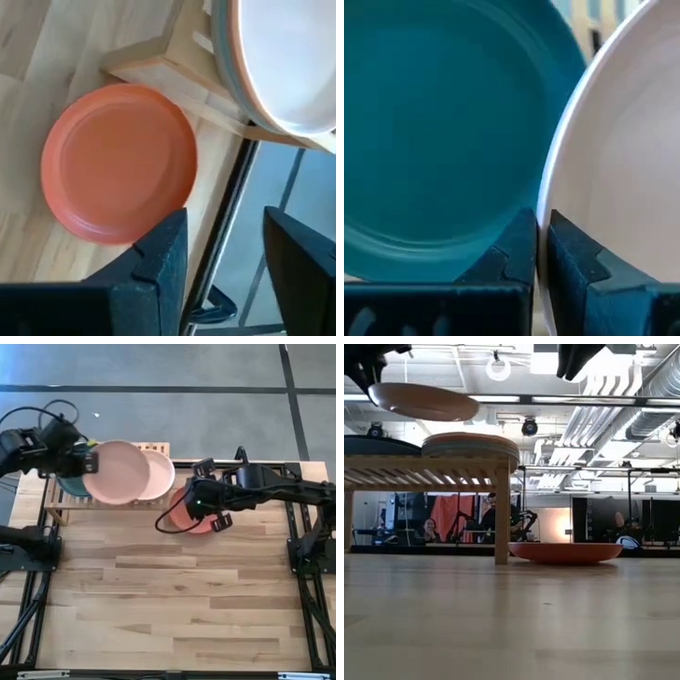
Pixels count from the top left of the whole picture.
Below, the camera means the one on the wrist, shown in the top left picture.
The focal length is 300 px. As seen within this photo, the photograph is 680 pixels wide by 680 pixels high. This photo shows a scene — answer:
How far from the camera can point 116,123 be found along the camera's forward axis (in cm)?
37.3

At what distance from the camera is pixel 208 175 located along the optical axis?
0.47m

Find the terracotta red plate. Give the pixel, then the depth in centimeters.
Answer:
[119,164], 39.0 centimeters

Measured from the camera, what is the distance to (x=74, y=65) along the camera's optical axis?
0.35 metres

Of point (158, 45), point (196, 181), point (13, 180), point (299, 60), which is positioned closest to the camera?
point (158, 45)

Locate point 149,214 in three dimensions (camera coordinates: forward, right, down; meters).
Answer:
(0.417, -0.023, 0.063)

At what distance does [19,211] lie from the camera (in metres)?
0.35

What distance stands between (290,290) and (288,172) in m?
1.94

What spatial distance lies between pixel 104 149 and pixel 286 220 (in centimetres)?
30.9

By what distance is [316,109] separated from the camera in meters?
0.27

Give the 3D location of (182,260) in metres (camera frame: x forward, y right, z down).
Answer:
(0.084, 0.004, 0.026)

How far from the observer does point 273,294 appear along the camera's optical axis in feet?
6.74

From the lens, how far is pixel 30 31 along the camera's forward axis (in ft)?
1.06

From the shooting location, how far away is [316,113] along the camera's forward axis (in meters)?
0.27

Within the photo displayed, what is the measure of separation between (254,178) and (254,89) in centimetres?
158.0

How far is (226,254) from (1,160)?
61.96 inches

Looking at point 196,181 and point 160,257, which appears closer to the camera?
point 160,257

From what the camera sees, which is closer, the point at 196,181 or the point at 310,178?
the point at 196,181
